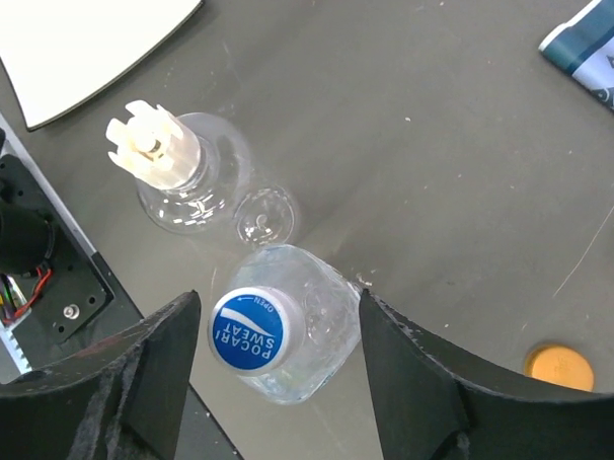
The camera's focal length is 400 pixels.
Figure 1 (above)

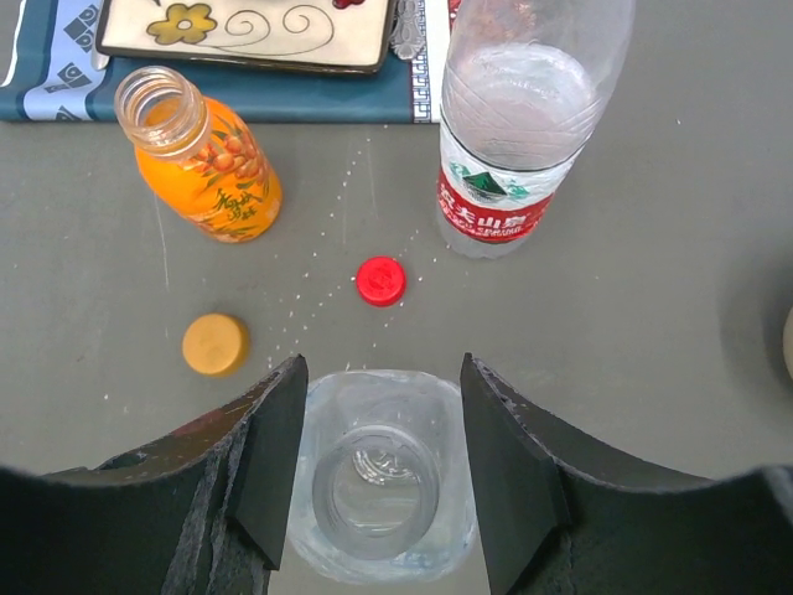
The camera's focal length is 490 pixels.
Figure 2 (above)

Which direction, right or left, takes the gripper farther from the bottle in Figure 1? Right.
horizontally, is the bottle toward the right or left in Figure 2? Right.
